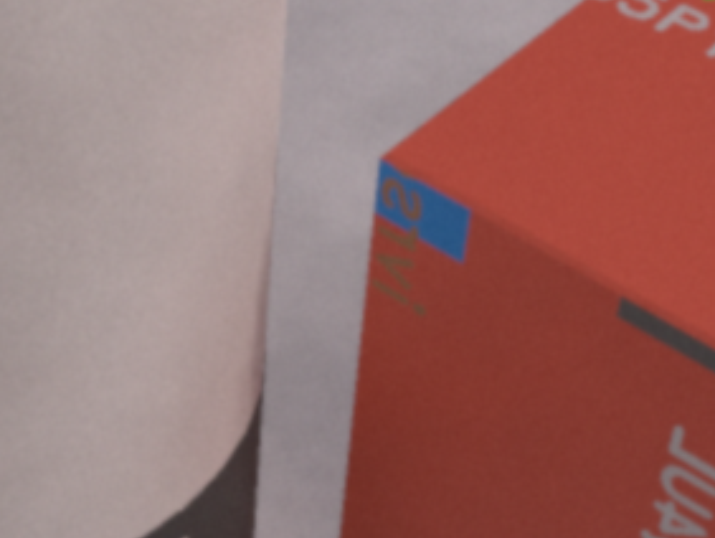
| depth at the spot at pixel (688, 397) | 23.5 cm |
| range the spot at pixel (341, 356) to the spot at pixel (373, 463) | 22.0 cm |
| line length the spot at pixel (675, 11) to the spot at pixel (8, 293) | 10.6 cm |
| depth to the spot at pixel (341, 356) | 50.4 cm |
| depth diff the spot at pixel (302, 247) - the spot at pixel (655, 417) | 29.1 cm |
| 3D distance between the spot at pixel (302, 247) and the spot at pixel (655, 417) | 29.6 cm |
| the spot at pixel (373, 463) z-depth | 28.4 cm |
